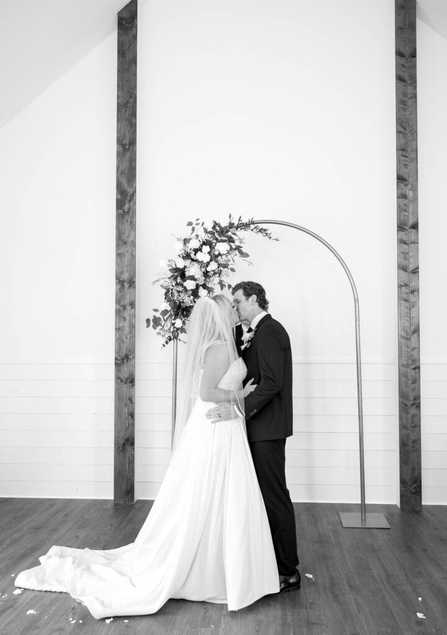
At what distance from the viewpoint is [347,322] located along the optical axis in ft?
15.0

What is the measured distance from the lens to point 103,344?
15.5 feet

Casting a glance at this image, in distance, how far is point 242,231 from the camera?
4.63 metres

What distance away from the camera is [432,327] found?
4531 millimetres

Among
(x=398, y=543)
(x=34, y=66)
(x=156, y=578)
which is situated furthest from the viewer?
(x=34, y=66)

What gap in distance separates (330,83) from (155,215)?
1.98 meters

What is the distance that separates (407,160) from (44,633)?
168 inches

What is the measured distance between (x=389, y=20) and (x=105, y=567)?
193 inches

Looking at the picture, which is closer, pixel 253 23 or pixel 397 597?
pixel 397 597

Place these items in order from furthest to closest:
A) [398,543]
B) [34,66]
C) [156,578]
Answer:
[34,66]
[398,543]
[156,578]

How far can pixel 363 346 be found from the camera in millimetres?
4562

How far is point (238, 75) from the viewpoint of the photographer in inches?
186

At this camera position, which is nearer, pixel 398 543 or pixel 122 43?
pixel 398 543

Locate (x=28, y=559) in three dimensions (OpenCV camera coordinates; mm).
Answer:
(-1237, 1530, 3270)

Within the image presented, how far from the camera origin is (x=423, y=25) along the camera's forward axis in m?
4.62

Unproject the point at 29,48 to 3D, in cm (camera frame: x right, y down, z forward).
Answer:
(-161, -224, 429)

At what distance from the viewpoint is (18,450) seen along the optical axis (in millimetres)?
4727

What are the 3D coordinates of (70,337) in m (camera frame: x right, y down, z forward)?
(-1.41, 0.18, 4.75)

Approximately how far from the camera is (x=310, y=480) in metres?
4.53

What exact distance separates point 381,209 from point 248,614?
3401 millimetres

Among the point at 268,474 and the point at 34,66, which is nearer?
the point at 268,474

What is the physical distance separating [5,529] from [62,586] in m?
1.23

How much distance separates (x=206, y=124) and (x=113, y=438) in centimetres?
299
